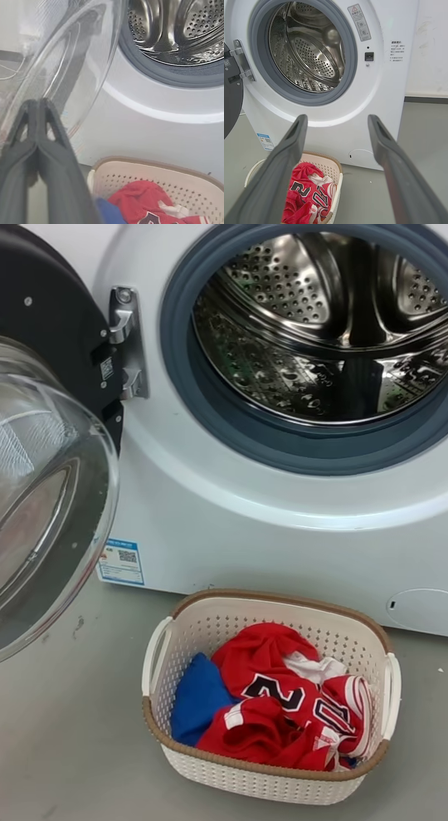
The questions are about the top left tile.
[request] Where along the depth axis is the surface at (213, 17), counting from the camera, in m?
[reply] 0.865 m
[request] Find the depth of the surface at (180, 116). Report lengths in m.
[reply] 0.642 m
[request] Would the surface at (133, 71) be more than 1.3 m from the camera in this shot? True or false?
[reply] false
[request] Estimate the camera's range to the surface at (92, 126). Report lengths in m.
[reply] 0.658 m
